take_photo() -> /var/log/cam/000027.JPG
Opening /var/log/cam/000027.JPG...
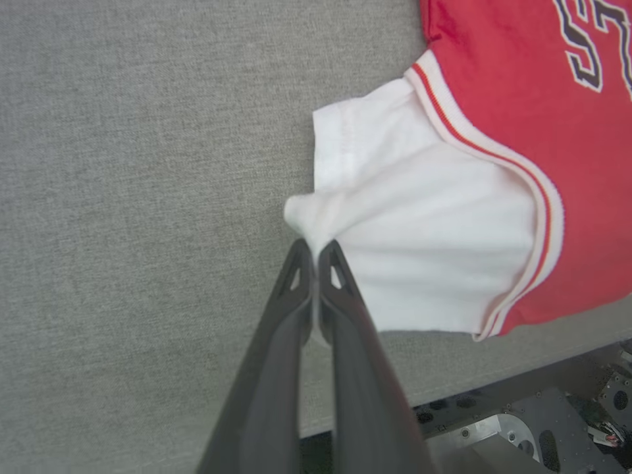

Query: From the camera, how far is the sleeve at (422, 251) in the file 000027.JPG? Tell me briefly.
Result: Close to 149 millimeters.
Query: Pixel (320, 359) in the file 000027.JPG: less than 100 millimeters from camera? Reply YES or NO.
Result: NO.
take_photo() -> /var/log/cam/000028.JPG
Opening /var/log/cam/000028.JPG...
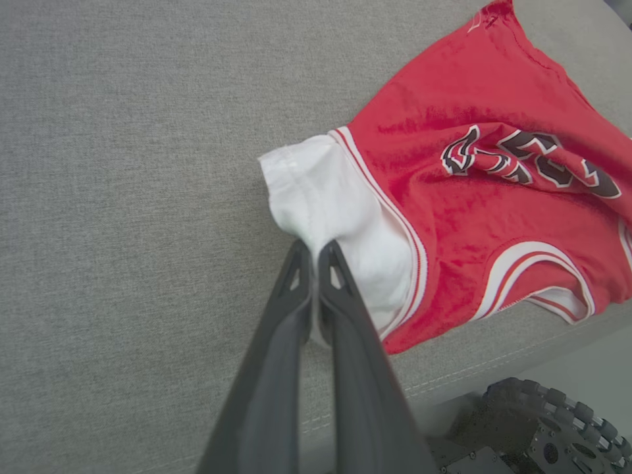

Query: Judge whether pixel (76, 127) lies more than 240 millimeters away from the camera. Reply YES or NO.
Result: NO.
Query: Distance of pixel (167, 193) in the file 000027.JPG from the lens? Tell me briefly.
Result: 133 millimeters from the camera.
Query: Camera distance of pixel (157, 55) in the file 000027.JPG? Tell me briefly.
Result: Roughly 132 millimeters.
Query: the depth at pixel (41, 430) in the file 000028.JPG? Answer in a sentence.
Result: The camera is 139 millimeters from pixel (41, 430) in the file 000028.JPG.
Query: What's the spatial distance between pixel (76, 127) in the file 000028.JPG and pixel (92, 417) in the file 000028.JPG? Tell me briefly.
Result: 152 millimeters or so.
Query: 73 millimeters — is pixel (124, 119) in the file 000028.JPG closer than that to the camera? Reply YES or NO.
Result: NO.
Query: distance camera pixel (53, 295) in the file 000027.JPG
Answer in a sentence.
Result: Pixel (53, 295) in the file 000027.JPG sits about 125 millimeters away.
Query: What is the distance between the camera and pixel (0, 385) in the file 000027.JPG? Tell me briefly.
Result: Looks like 123 millimeters.
